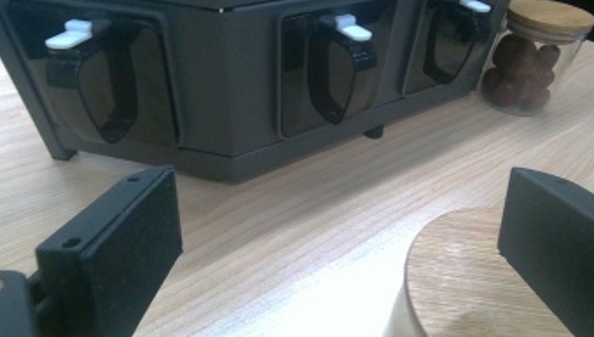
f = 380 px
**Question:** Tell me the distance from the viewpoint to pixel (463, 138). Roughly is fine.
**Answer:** It's roughly 24cm from the lens.

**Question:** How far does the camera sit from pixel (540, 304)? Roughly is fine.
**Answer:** That's 7cm.

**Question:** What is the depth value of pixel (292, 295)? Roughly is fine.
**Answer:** It's roughly 15cm from the lens.

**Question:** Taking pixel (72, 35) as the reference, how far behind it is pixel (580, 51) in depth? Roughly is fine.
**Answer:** Something like 22cm.

